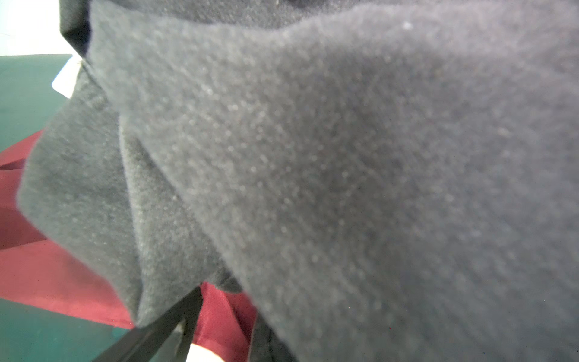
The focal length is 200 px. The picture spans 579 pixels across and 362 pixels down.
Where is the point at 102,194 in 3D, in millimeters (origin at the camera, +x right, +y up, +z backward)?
(-68, -6, -72)

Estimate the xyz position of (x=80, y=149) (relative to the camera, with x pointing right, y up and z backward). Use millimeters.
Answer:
(-76, 9, -72)

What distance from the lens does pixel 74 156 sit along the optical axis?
0.235ft

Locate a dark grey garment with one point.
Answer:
[344,157]

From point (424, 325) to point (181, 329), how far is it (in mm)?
91

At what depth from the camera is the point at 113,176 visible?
73mm

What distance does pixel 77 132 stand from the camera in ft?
0.240

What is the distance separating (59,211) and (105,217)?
13mm

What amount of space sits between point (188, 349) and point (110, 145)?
8.5 cm

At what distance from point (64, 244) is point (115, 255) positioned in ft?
0.054

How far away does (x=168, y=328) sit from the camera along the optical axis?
7.8cm

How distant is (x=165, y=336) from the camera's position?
76mm

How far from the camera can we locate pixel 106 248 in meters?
0.070

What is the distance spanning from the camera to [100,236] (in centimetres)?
7.1

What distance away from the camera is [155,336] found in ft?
0.234
